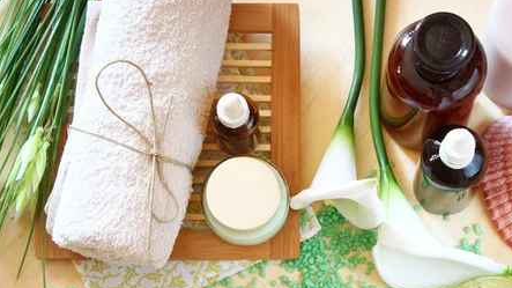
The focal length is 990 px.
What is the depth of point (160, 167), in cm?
60.1
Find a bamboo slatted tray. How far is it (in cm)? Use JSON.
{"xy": [275, 131], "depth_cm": 66.9}
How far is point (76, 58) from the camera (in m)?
0.667
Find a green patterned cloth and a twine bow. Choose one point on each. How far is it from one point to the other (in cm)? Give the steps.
Green patterned cloth: pixel (176, 274), depth ~ 66.8 cm
Twine bow: pixel (143, 153), depth ~ 59.4 cm
Difference across the image ~ 8.0 cm
Depth difference = 66.8 - 59.4 = 7.4 cm
Distance = sqrt(difference across the image**2 + depth difference**2) = sqrt(8.0**2 + 7.4**2) = 10.9 cm
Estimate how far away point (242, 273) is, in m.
0.675
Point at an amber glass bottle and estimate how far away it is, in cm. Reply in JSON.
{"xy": [431, 78], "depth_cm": 58.5}
